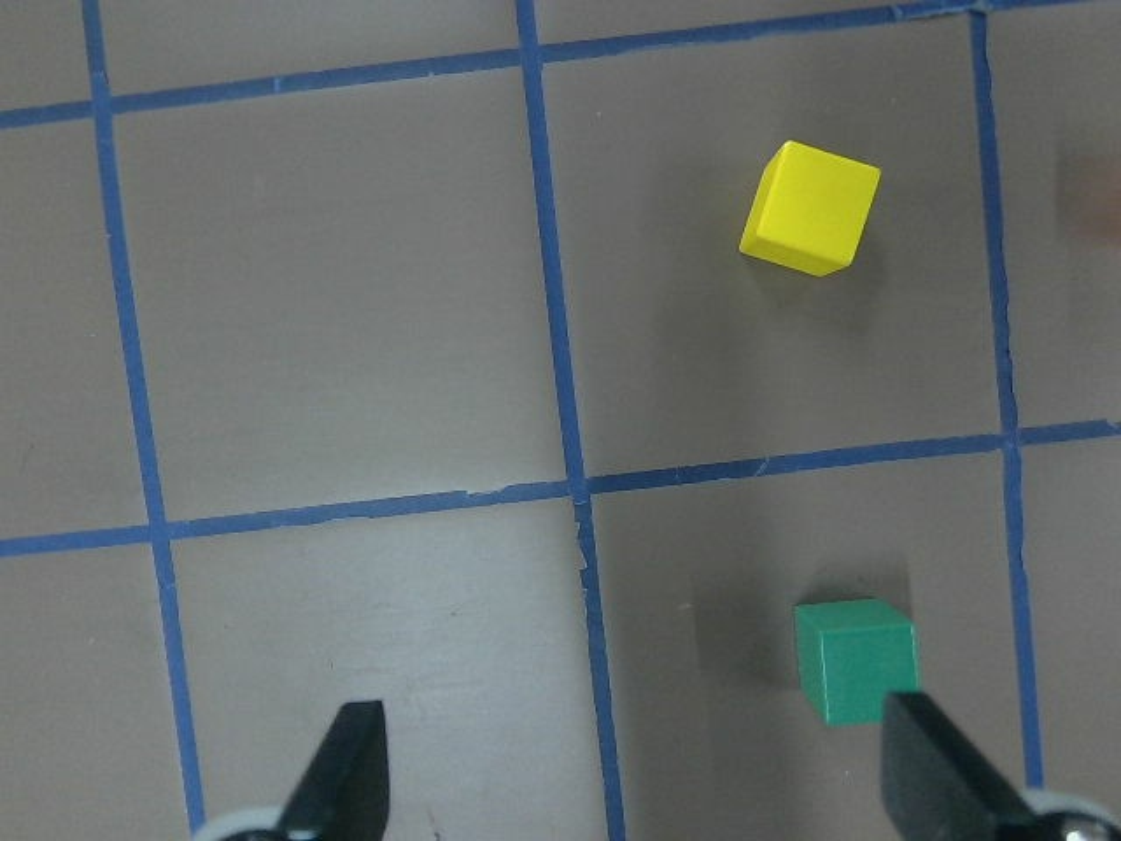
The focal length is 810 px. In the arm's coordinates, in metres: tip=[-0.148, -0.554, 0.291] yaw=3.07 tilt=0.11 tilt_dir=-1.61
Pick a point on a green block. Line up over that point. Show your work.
Green block: at (859, 647)
Going straight down, the gripper lands at: (594, 524)
Offset right in the image ~ 0.129 m
Offset up in the image ~ -0.058 m
Image right, in the arm's axes = (cos(yaw), sin(yaw)) = (cos(3.07), sin(3.07)) = (-0.997, 0.072)
Image up, in the arm's axes = (-sin(yaw), cos(yaw)) = (-0.072, -0.997)
Move = offset right * image right + offset up * image up = 0.129 * (-0.997, 0.072) + (-0.058) * (-0.072, -0.997) = (-0.124, 0.067) m
Goal = tip + move = (-0.148, -0.554) + (-0.124, 0.067) = (-0.272, -0.487) m
Length of the move = sqrt((-0.124)**2 + 0.067**2) = 0.141 m
Already lined up (within 0.02 m)? 0.141 >= 0.02, so no
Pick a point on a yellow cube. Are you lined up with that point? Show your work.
Yellow cube: at (815, 193)
Going straight down, the gripper lands at: (594, 524)
Offset right in the image ~ 0.109 m
Offset up in the image ~ 0.166 m
Image right, in the arm's axes = (cos(yaw), sin(yaw)) = (cos(3.07), sin(3.07)) = (-0.997, 0.072)
Image up, in the arm's axes = (-sin(yaw), cos(yaw)) = (-0.072, -0.997)
Move = offset right * image right + offset up * image up = 0.109 * (-0.997, 0.072) + 0.166 * (-0.072, -0.997) = (-0.121, -0.158) m
Goal = tip + move = (-0.148, -0.554) + (-0.121, -0.158) = (-0.269, -0.712) m
Length of the move = sqrt((-0.121)**2 + (-0.158)**2) = 0.199 m
Lined up (within 0.02 m)? 0.199 >= 0.02, so no
